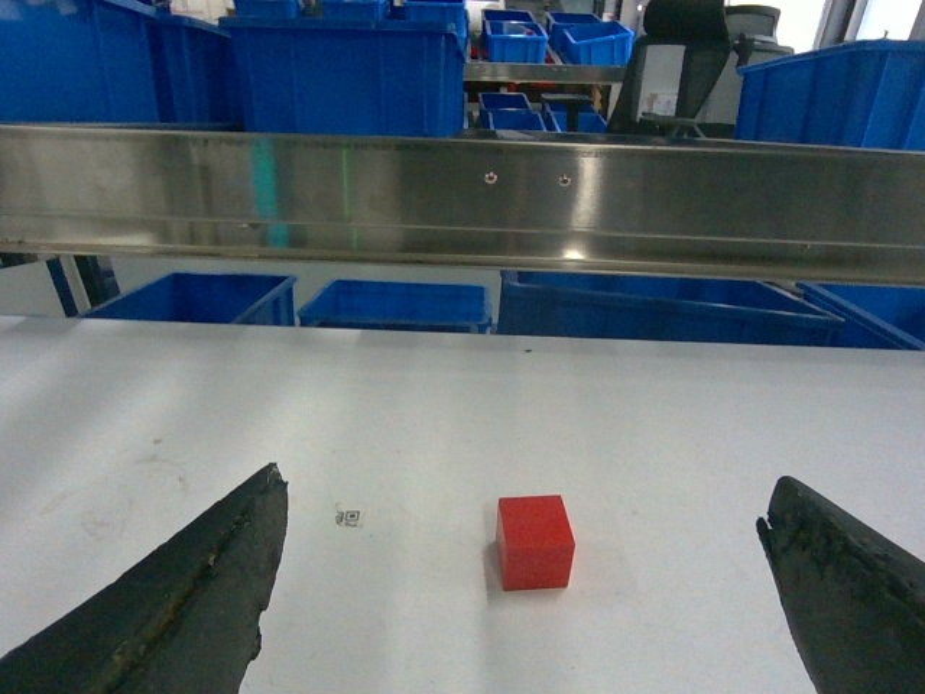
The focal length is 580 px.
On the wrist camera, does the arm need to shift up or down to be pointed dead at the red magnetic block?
down
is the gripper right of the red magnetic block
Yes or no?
no
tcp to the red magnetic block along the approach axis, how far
0.133 m
